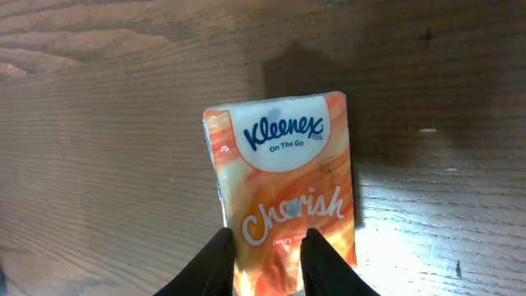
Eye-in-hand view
the packet near column 278, row 138 L-R distance from jaws (metres; use signs: + is right) ... 0.005
Wrist camera up/down from the gripper axis toward the packet near column 278, row 138 ... up
the packet near column 278, row 138 axial distance ahead of gripper (metres) ... 0.013
